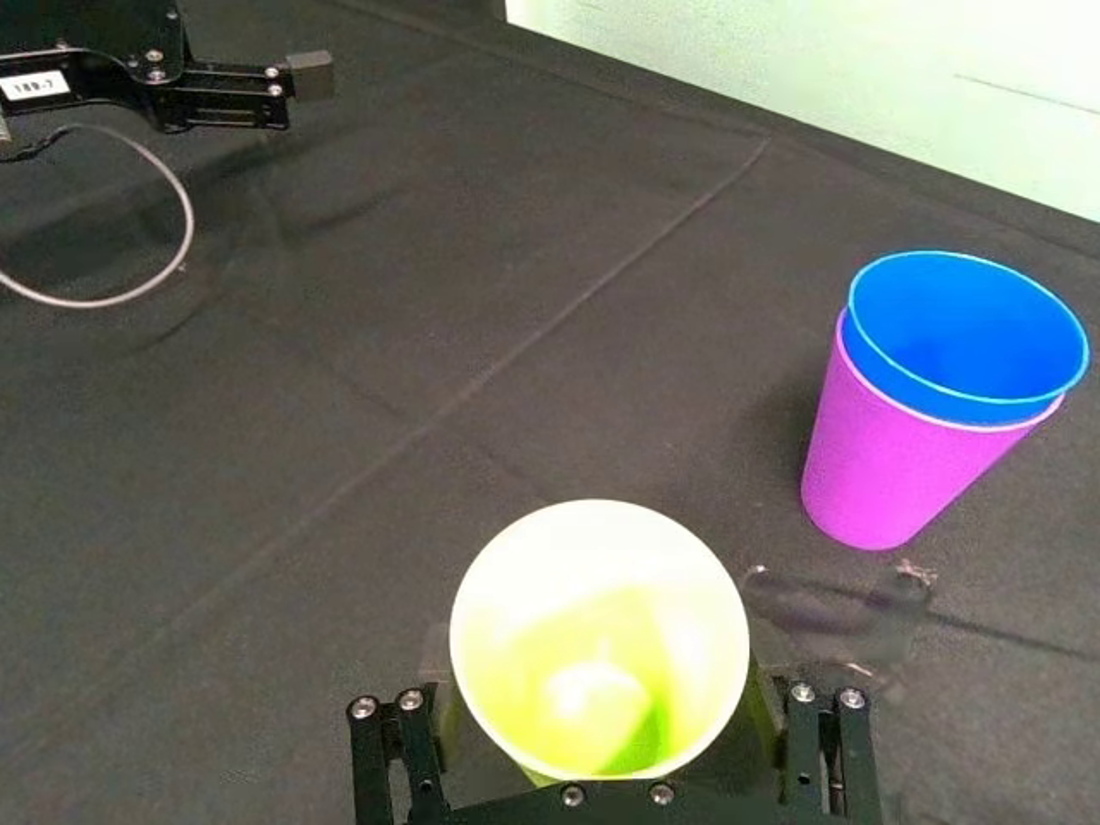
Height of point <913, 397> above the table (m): 0.087
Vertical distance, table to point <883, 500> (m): 0.037
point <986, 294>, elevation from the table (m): 0.085
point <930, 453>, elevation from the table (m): 0.067
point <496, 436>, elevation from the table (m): 0.000
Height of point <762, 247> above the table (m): 0.000
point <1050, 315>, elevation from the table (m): 0.091
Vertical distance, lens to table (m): 0.222
